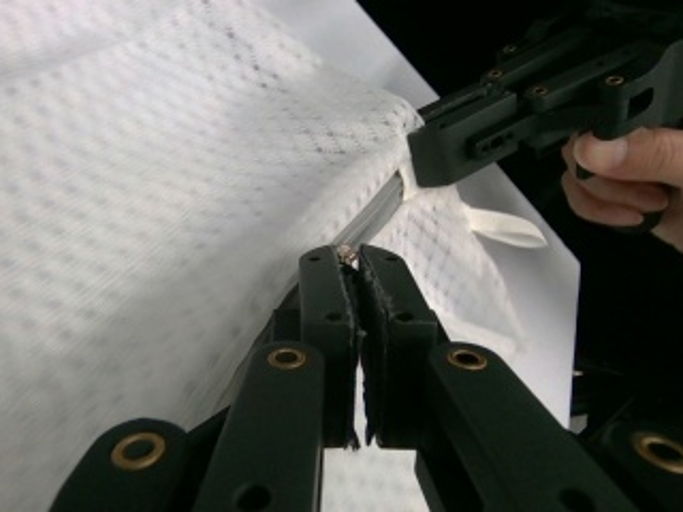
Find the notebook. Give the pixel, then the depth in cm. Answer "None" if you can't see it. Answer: None
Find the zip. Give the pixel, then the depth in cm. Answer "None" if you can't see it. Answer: (x=372, y=216), 17.4 centimeters
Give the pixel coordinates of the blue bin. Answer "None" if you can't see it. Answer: None
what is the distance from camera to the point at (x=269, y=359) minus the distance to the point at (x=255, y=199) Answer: -7.8 centimeters
